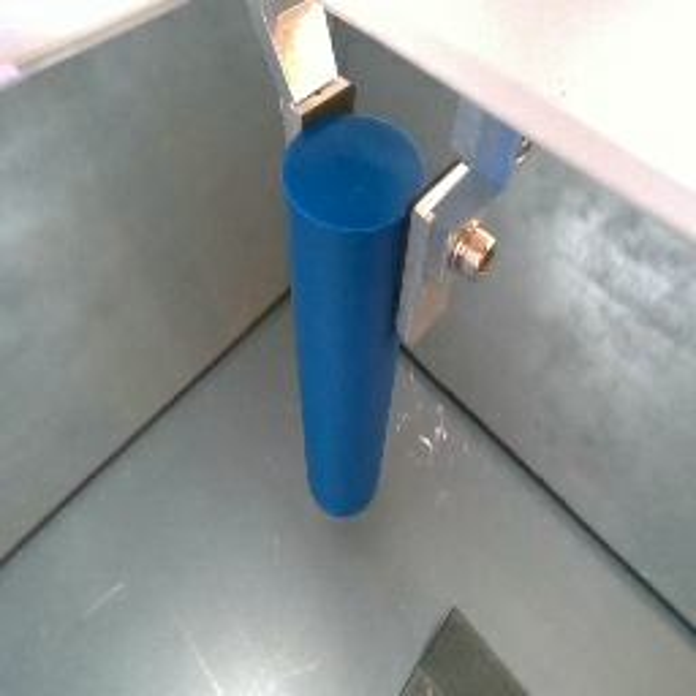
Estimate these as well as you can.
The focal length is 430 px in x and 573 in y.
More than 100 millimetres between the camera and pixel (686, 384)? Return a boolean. True
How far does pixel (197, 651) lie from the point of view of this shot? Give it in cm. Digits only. 29.1
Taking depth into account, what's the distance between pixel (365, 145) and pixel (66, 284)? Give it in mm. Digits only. 284
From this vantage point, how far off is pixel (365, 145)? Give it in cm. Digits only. 13.2
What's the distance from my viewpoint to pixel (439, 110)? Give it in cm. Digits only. 40.5
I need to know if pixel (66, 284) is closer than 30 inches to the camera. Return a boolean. True
